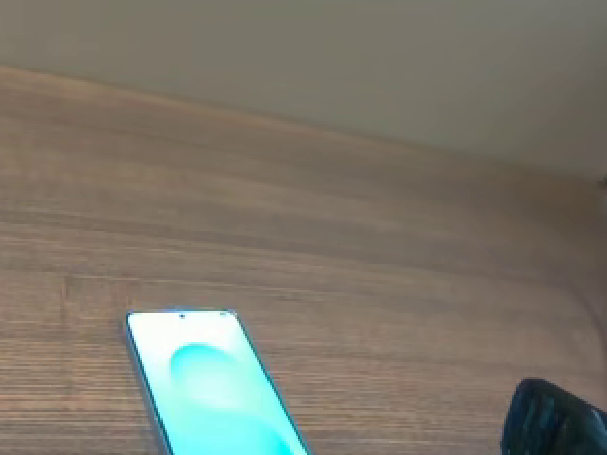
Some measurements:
Question: does the spot at pixel (120,414) sit closer to the lens than the spot at pixel (433,270) does
True or false?
Answer: True.

Question: What's the 3D distance the spot at pixel (120,414) to the spot at pixel (562,110)? Use m.
Answer: Straight line: 0.681m.

Question: For this image, determine the depth of the spot at pixel (332,56). Use m.
Answer: Somewhere near 0.672m.

Question: How far back from the lens is the spot at pixel (490,7)? Use m.
Answer: It's 0.703m away.

